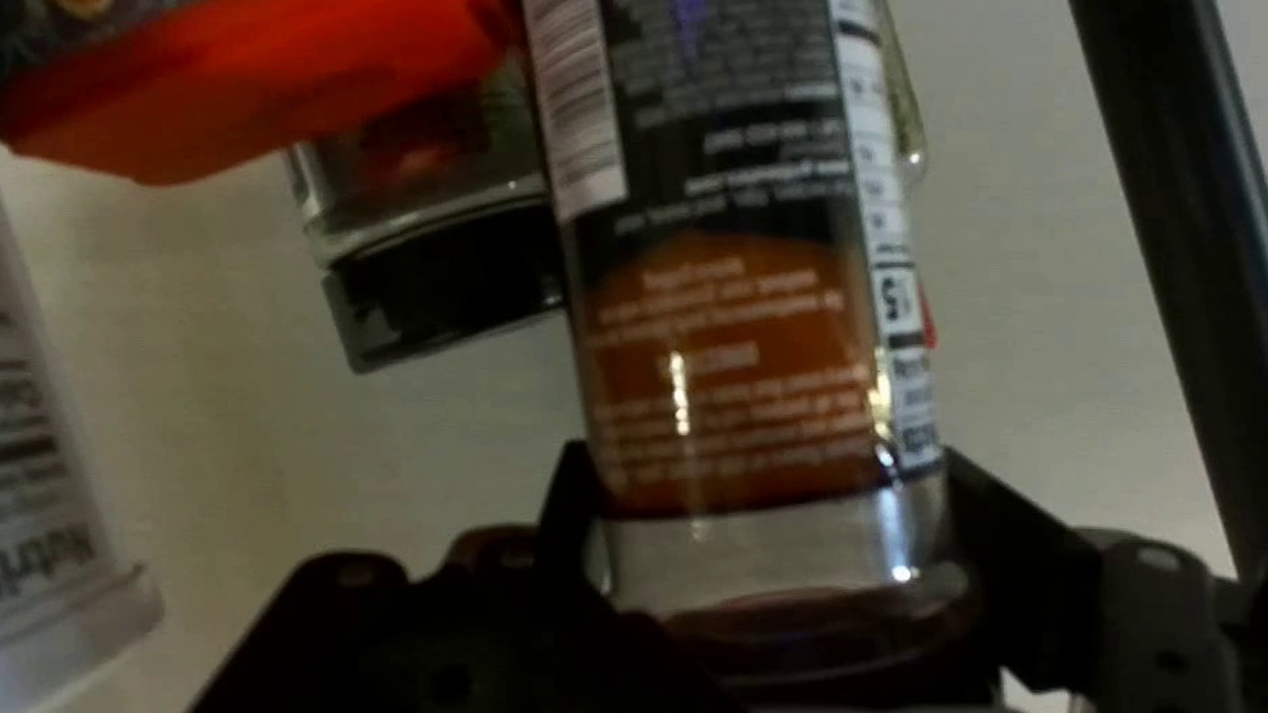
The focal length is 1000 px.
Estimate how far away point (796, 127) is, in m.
0.120
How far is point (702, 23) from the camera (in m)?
0.119
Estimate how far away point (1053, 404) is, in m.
0.390
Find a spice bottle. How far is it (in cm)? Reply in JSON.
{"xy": [725, 212], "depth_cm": 12.0}
